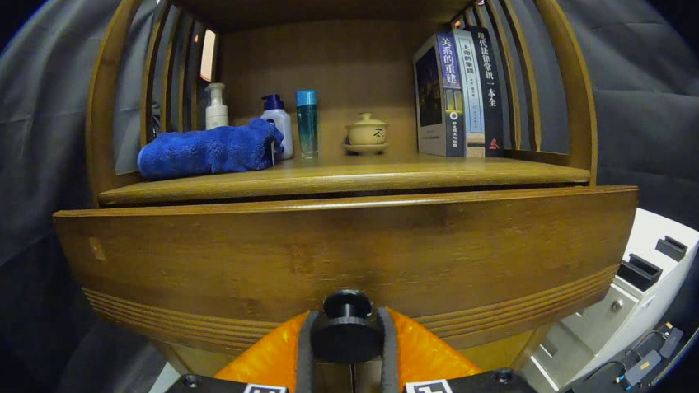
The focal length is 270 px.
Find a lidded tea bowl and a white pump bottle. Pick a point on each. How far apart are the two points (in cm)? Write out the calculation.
Lidded tea bowl: pixel (366, 132), depth ≈ 42.3 cm
White pump bottle: pixel (216, 106), depth ≈ 40.2 cm
Gap across the image ≈ 26.9 cm
Depth gap = 42.3 − 40.2 = 2.1 cm
Straight-line distance = √(gap across the image² + depth gap²) = √(26.9² + 2.1²) = 27.0 cm
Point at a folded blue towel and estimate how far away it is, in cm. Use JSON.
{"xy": [210, 150], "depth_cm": 24.3}
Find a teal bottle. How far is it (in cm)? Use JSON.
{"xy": [307, 123], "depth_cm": 42.9}
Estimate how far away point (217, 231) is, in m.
0.14
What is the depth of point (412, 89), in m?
0.48
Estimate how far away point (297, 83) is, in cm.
46.7
